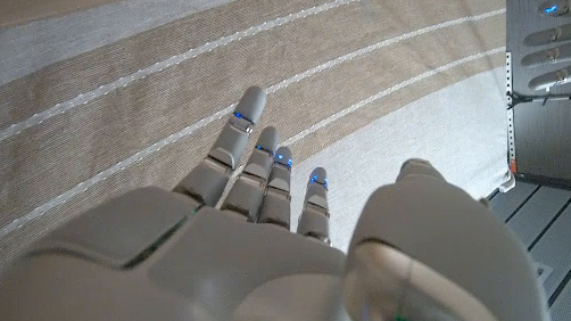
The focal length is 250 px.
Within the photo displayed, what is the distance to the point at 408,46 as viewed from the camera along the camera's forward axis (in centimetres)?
65.3

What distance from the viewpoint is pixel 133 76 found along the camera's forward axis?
0.443 m

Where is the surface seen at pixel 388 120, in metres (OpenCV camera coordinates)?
(0.277, -0.099, 0.653)

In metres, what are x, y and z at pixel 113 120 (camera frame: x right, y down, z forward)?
(-0.278, -0.060, 0.440)

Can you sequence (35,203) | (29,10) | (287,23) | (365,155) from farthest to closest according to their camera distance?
1. (365,155)
2. (287,23)
3. (35,203)
4. (29,10)

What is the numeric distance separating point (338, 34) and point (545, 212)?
6.700 feet

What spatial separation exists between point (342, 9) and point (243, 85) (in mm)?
287

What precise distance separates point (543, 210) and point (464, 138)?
1.507 metres

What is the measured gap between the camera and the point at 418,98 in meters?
0.685

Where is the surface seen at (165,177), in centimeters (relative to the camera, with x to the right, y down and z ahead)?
(-21.3, 2.8, 47.6)

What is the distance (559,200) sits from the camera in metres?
1.595

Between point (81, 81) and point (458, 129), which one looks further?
point (458, 129)

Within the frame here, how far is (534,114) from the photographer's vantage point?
5.302 feet

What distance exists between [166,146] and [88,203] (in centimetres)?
14.3

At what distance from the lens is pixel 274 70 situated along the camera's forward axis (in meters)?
0.528

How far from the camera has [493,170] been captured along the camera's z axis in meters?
0.859

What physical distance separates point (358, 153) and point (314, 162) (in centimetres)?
13.0

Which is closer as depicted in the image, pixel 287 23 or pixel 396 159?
pixel 287 23

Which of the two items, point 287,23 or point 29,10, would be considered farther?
point 287,23

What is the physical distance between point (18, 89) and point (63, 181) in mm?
132

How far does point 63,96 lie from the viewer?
415 mm

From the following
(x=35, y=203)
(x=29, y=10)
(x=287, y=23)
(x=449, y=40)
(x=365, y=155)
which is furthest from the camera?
(x=449, y=40)

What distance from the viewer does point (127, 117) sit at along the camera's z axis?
0.447 metres
